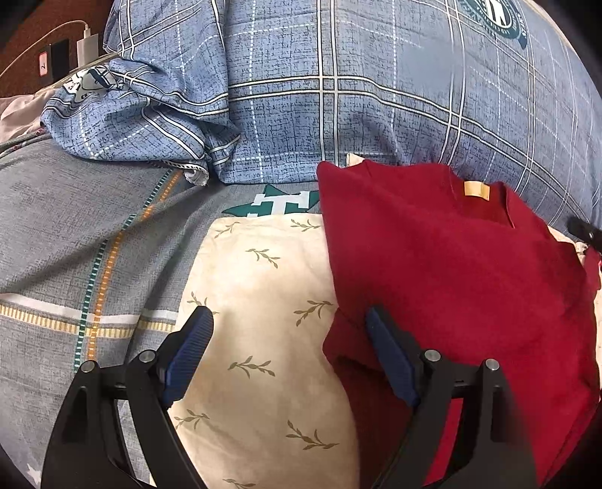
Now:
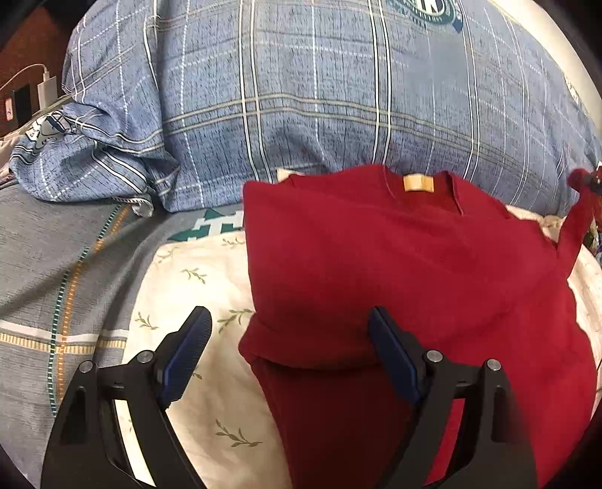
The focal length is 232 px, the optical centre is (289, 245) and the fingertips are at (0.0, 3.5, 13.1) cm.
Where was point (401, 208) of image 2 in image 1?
[462, 213]
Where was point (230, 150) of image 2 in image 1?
[299, 126]
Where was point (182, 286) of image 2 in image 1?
[249, 268]
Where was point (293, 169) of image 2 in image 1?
[363, 156]
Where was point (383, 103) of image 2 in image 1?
[456, 105]
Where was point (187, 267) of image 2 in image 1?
[255, 247]
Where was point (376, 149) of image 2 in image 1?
[444, 149]
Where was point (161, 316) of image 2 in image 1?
[222, 300]
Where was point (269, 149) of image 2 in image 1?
[343, 131]
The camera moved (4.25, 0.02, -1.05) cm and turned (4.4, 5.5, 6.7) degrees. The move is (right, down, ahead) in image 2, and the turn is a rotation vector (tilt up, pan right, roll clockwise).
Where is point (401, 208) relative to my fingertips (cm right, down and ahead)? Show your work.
In image 1: (462, 213)
Lens distortion: too large to triangulate
Depth by eye ~ 22.4 cm
Right of the camera ~ 11.9 cm
Down from the camera ~ -3.9 cm
Offset = (right, down, depth) - fingertips = (11.9, -3.9, 22.4) - (0.0, 3.5, 13.1) = (11.9, -7.4, 9.3) cm
Between the fingers? no
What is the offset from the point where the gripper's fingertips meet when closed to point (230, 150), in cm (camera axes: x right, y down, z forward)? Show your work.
In image 1: (299, 126)
Lens distortion: too large to triangulate
Depth by eye ~ 23.8 cm
Right of the camera ~ -6.7 cm
Down from the camera ~ -10.7 cm
Offset = (right, down, depth) - fingertips = (-6.7, -10.7, 23.8) - (0.0, 3.5, 13.1) = (-6.7, -14.2, 10.7) cm
Between the fingers? no
